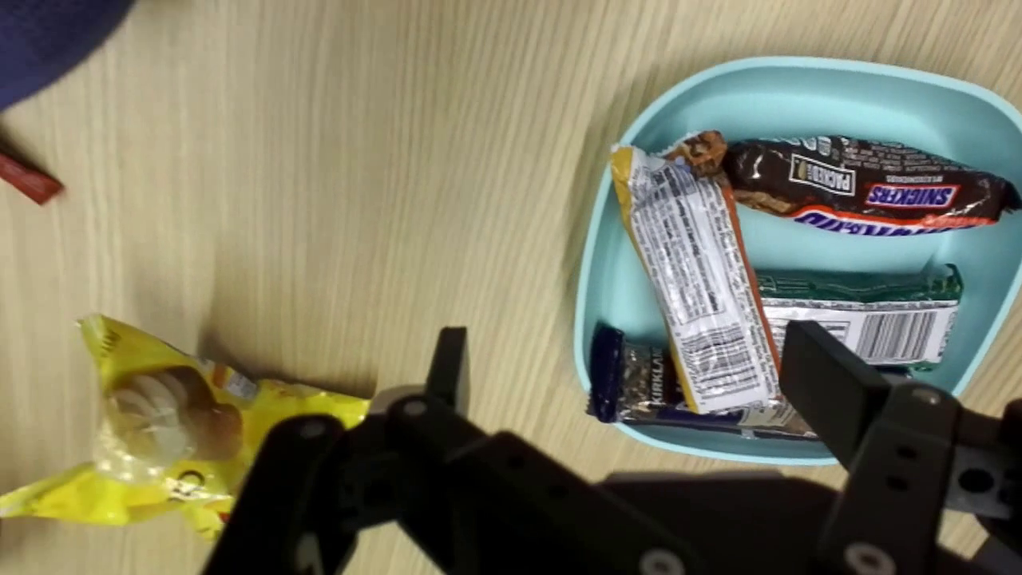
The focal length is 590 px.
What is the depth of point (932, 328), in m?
0.269
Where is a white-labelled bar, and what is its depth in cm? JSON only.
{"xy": [703, 296], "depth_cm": 23.8}
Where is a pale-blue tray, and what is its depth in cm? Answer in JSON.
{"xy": [807, 101], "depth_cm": 24.9}
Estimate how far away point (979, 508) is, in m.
0.115
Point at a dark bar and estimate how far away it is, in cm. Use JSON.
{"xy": [645, 380], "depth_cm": 27.1}
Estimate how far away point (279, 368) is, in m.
0.314
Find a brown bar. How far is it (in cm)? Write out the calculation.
Pixel: (869, 180)
Endpoints: (864, 234), (876, 142)
Size in pixels = √((876 - 864)² + (234 - 142)²) = 93 px
True size ≈ 3.9 cm
Distance = focal length × true size / size in pixels = 590 × 3.9 / 93 = 24.7 cm
